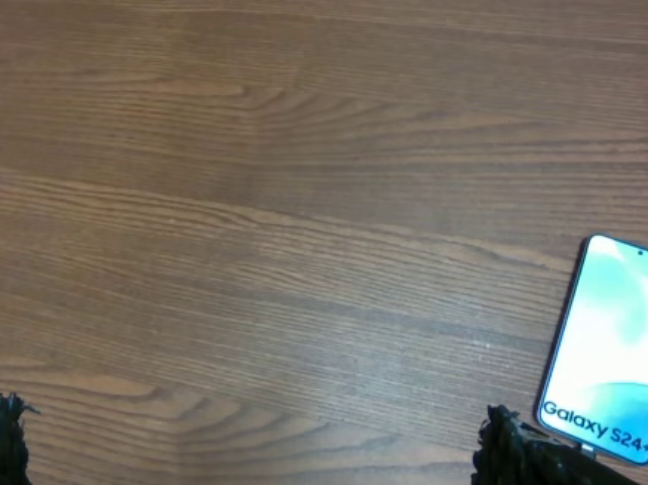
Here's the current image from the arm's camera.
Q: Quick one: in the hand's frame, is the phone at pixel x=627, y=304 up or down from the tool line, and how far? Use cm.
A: Down 11cm
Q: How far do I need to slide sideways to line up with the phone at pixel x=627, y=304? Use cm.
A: Right 28cm
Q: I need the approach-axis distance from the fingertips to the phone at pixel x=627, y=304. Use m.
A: 0.24m
